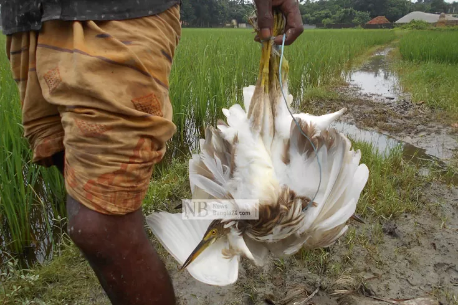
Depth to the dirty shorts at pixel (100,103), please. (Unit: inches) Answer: 34.6 in.
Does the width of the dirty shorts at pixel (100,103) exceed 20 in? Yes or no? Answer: No.
